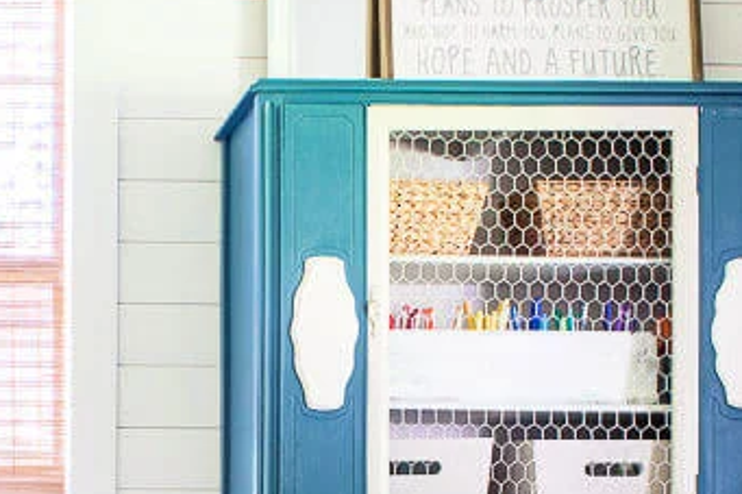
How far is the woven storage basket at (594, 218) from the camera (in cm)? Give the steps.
Opposite edges: (538, 208), (639, 208)
Physical size ~ 17.7 cm
Size in the image = 639 - 538 = 101 px
Focal length ~ 2010 px
Depth = focal length * physical size / size in the image = 2010 * 17.7 / 101 = 352.2 cm
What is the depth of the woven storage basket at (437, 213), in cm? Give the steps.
Opposite edges: (388, 217), (481, 217)
Physical size ~ 16.4 cm
Size in the image = 481 - 388 = 93 px
Depth = focal length * physical size / size in the image = 2010 * 16.4 / 93 = 354.5 cm
